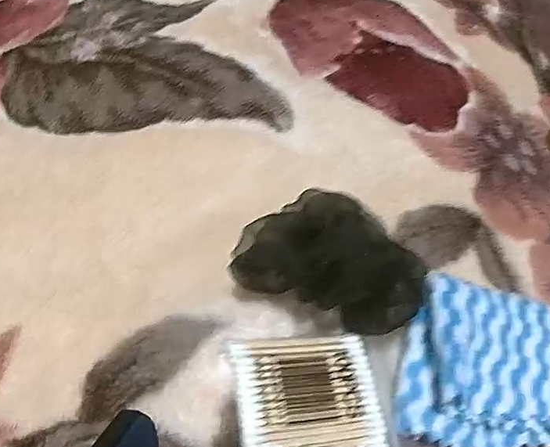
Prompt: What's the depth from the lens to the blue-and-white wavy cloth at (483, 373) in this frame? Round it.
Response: 23 centimetres

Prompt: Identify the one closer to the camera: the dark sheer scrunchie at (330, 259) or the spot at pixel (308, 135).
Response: the dark sheer scrunchie at (330, 259)

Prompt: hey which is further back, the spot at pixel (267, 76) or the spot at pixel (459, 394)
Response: the spot at pixel (267, 76)

